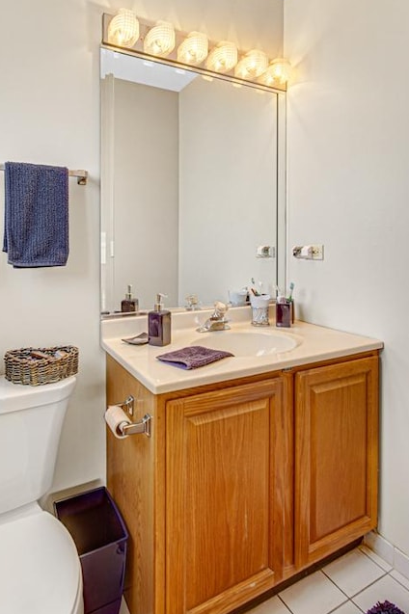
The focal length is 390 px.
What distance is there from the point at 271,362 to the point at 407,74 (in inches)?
46.3

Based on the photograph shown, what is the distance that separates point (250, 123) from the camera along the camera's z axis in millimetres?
1913

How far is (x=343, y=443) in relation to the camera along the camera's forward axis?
1571 millimetres

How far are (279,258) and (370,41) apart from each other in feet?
3.47

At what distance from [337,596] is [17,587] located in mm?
1105

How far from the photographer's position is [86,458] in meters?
1.65

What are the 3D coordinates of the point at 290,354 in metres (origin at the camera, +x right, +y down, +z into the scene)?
(0.30, 0.15, 1.42)

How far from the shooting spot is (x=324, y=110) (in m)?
1.71

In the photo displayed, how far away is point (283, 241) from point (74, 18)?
137 centimetres

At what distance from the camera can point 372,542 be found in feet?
5.77

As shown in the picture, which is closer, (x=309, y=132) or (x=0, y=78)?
(x=0, y=78)

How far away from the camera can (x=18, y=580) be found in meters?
1.07

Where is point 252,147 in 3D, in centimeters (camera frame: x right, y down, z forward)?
(25, -84, 194)

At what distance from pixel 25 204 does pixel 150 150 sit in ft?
1.95

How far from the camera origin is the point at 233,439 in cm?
129

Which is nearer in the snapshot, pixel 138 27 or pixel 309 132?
pixel 138 27

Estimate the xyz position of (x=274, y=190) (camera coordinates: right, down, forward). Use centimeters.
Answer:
(37, -63, 200)

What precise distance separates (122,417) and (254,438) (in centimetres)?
42

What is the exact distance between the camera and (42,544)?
119 centimetres

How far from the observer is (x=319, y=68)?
5.60 feet

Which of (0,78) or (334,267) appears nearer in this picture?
(0,78)
